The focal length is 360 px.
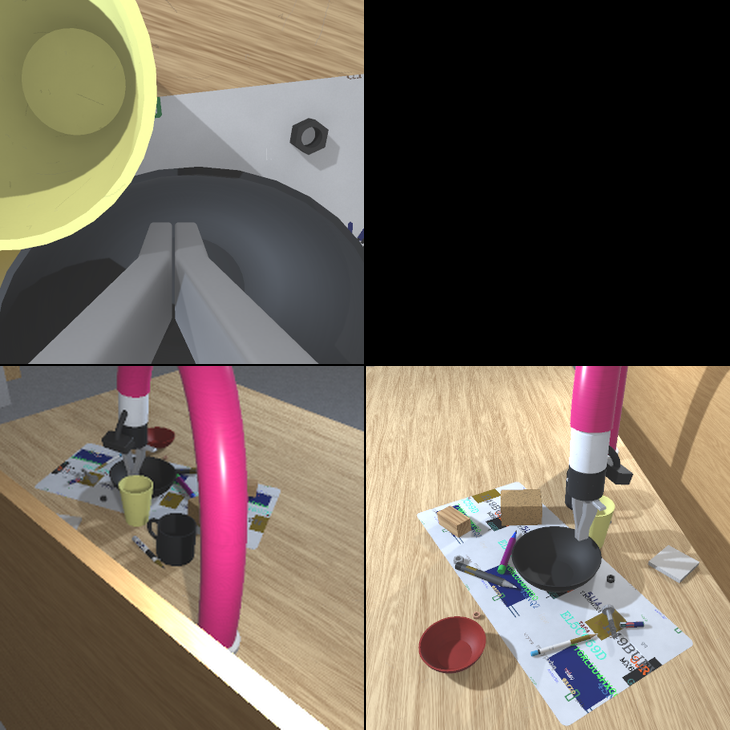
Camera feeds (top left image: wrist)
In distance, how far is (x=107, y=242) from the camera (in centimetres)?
19.5

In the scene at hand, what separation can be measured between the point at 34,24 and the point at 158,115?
7.1 cm

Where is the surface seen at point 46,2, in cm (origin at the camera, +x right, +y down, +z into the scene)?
(-5.2, -6.8, 13.5)

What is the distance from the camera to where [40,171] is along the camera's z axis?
136 millimetres

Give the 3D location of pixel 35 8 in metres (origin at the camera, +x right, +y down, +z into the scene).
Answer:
(-0.057, -0.068, 0.139)

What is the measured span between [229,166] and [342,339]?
0.107 metres

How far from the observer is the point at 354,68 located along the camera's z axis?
0.190 m

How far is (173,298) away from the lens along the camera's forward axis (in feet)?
0.707

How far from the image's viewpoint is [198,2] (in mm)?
176

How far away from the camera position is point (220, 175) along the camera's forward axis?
0.142m

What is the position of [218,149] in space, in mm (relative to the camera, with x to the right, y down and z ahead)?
(20, -18, 197)

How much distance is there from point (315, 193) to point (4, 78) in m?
0.172

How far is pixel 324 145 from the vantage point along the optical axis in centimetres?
19.1

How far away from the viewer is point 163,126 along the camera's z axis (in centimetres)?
19.1

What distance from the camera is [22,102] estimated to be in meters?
0.174
